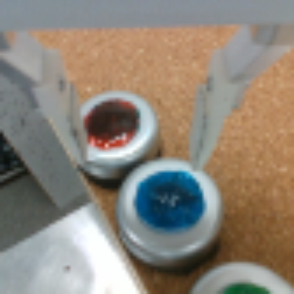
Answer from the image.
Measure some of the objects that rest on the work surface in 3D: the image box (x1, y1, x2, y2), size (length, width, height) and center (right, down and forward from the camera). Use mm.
1. blue and silver button: [116, 158, 224, 270], [66, 64, 47], [16, 46, 242] mm

